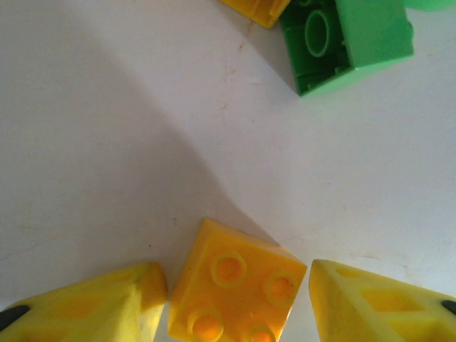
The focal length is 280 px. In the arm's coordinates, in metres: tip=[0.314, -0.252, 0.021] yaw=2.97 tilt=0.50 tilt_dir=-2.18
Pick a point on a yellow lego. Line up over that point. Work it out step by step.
Yellow lego: pixel (235, 292)
Going straight down, the gripper lands at: (233, 274)
Error right in the image ≈ -0.002 m
Error up in the image ≈ 0.000 m
Image right, in the arm's axes = (cos(yaw), sin(yaw)) = (cos(2.97), sin(2.97)) = (-0.985, 0.171)
Image up, in the arm's axes = (-sin(yaw), cos(yaw)) = (-0.171, -0.985)
Move = error right * image right + error up * image up = -0.002 * (-0.985, 0.171) + 0.000 * (-0.171, -0.985) = (0.002, 0.000) m
Target = tip + move = (0.314, -0.252) + (0.002, 0.000) = (0.316, -0.252) m
Distance to move = sqrt(0.002^2 + 0.000^2) = 0.002 m
Already lined up (within 0.02 m)? 0.002 < 0.02, so yes
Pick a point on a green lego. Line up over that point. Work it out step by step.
Green lego: pixel (343, 40)
Going straight down, the gripper lands at: (233, 274)
Error right in the image ≈ 0.027 m
Error up in the image ≈ 0.070 m
Image right, in the arm's axes = (cos(yaw), sin(yaw)) = (cos(2.97), sin(2.97)) = (-0.985, 0.171)
Image up, in the arm's axes = (-sin(yaw), cos(yaw)) = (-0.171, -0.985)
Move = error right * image right + error up * image up = 0.027 * (-0.985, 0.171) + 0.070 * (-0.171, -0.985) = (-0.039, -0.064) m
Target = tip + move = (0.314, -0.252) + (-0.039, -0.064) = (0.275, -0.316) m
Distance to move = sqrt((-0.039)^2 + (-0.064)^2) = 0.075 m
Already lined up (within 0.02 m)? 0.075 >= 0.02, so no
